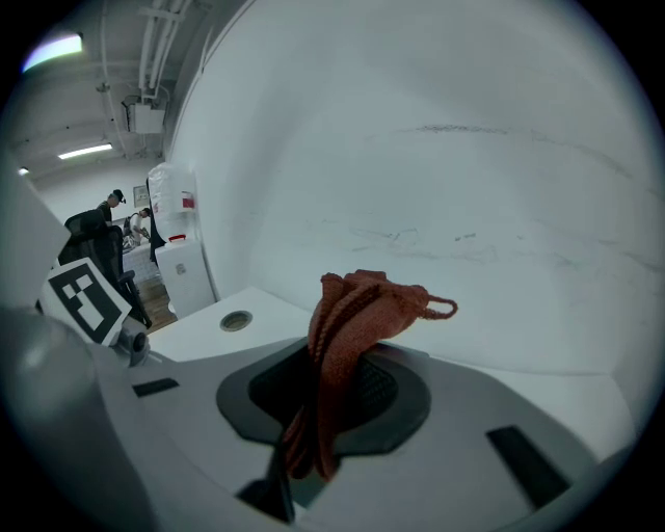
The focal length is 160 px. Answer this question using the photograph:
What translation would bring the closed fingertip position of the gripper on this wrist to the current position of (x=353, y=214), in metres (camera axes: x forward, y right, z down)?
(0.122, 0.040, -0.124)

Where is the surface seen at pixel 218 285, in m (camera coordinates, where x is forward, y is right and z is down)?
(0.775, -0.643, 0.134)

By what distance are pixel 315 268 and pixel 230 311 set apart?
0.216 meters

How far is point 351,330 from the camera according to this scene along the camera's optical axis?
7.8 cm

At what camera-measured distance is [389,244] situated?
21.0 centimetres

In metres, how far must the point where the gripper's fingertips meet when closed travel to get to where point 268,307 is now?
0.261

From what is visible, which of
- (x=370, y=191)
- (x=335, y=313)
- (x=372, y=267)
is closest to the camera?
(x=335, y=313)

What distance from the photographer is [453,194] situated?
14.8 centimetres

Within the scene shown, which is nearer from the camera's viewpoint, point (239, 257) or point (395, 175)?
point (395, 175)

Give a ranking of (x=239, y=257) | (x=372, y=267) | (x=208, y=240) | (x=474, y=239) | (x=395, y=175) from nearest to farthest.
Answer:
1. (x=474, y=239)
2. (x=395, y=175)
3. (x=372, y=267)
4. (x=239, y=257)
5. (x=208, y=240)

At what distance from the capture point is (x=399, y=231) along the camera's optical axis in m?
0.197

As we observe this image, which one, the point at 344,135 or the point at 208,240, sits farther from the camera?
the point at 208,240

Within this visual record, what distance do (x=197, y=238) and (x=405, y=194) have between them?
1.140m

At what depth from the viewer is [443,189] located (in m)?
0.153

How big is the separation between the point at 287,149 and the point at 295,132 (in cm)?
3.7

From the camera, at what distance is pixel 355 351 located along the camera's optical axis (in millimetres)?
74

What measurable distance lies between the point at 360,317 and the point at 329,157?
9.56 inches

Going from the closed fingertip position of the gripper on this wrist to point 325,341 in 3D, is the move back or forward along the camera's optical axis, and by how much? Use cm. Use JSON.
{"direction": "back", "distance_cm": 2.6}

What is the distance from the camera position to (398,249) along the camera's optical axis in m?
0.204

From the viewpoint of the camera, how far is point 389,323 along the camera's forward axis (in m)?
0.082

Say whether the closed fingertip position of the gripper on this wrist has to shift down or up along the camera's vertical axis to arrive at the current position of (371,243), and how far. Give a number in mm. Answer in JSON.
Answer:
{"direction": "up", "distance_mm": 79}

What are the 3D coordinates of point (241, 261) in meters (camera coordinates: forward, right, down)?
(0.494, -0.309, -0.001)

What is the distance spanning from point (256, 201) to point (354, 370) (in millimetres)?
414

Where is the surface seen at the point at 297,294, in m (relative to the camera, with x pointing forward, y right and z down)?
(0.352, -0.079, 0.076)

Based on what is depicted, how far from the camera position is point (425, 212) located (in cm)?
17.3

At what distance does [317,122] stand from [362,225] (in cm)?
19.9
